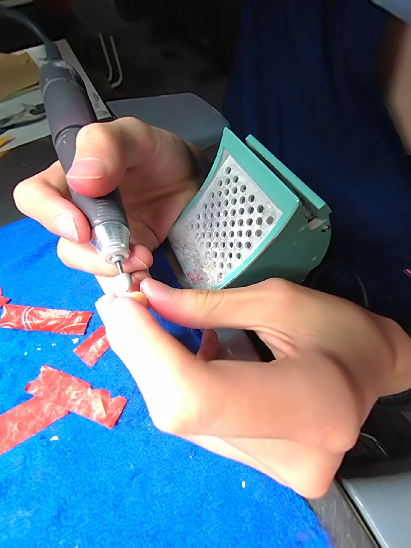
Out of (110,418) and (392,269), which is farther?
(392,269)

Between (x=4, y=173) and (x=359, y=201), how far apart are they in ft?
1.336

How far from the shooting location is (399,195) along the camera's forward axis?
0.167m

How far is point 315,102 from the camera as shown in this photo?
0.192 metres

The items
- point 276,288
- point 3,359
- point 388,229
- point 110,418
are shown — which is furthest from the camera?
point 388,229

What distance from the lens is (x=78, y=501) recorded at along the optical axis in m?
0.114

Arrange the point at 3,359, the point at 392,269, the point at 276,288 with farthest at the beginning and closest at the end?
the point at 392,269
the point at 3,359
the point at 276,288

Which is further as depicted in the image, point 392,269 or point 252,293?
point 392,269

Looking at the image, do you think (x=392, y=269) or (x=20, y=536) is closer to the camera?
(x=20, y=536)

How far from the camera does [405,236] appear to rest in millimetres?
169

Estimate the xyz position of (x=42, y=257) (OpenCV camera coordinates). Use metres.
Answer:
(-0.131, -0.013, 0.186)

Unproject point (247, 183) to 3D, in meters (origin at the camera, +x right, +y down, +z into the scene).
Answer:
(0.026, -0.057, 0.144)

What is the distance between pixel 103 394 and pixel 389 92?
0.266 meters

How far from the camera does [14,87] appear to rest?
0.402 metres

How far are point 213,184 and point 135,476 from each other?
17.9cm

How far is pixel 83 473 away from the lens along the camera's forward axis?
0.119 m

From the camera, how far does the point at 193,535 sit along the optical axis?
4.18 inches

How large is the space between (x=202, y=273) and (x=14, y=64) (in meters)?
0.484

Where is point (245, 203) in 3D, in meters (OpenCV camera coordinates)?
(0.025, -0.045, 0.146)

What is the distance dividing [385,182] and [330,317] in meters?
0.136

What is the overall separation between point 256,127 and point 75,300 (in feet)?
0.802

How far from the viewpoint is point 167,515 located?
0.110 metres

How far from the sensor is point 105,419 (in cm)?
12.7
